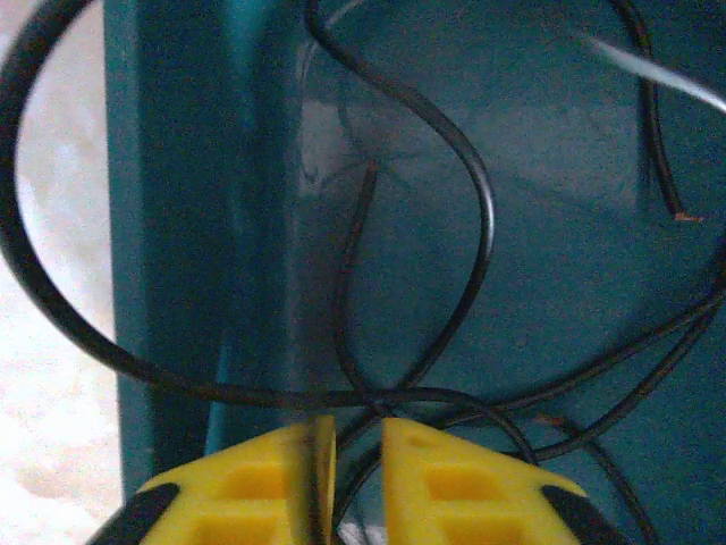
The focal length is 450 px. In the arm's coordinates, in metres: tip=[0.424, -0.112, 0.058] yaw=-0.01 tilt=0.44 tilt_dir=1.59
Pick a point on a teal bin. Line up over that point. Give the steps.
Teal bin: pixel (245, 136)
Spot straight below the gripper: (360, 392)
Offset right in the picture ≈ -0.029 m
Offset up in the picture ≈ 0.068 m
Picture right, in the arm's axes = (cos(yaw), sin(yaw)) = (cos(-0.01), sin(-0.01)) = (1.000, -0.010)
Picture up, in the arm's axes = (-sin(yaw), cos(yaw)) = (0.010, 1.000)
Move = offset right · picture right + offset up · picture up = -0.029 · (1.000, -0.010) + 0.068 · (0.010, 1.000) = (-0.028, 0.068) m
New position = tip + move = (0.424, -0.112) + (-0.028, 0.068) = (0.396, -0.044) m
Length of the move = √((-0.028)² + 0.068²) = 0.074 m
Lined up before moving (within 0.02 m)? 0.074 ≥ 0.02, so no
